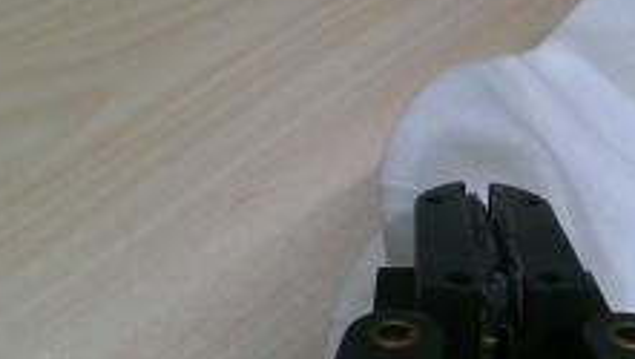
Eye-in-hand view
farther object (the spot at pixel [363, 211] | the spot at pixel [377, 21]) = spot at pixel [377, 21]
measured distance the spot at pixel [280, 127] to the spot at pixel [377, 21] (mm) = 58
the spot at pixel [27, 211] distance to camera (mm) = 184
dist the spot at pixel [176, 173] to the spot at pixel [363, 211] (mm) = 55
